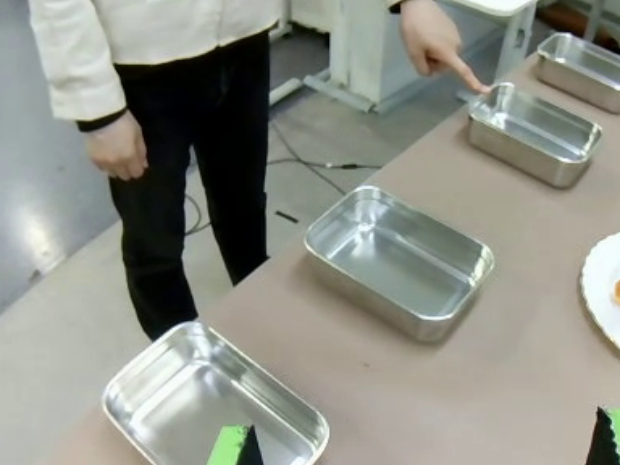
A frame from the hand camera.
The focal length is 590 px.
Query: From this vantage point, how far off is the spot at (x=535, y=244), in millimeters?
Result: 680 millimeters
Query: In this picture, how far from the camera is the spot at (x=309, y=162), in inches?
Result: 87.9 inches
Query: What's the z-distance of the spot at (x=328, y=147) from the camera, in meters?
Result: 2.292 meters
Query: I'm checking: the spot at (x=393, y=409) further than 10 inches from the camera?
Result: yep
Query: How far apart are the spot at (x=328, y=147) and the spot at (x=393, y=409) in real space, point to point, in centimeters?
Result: 183.0 centimeters
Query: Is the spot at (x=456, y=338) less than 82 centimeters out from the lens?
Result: yep
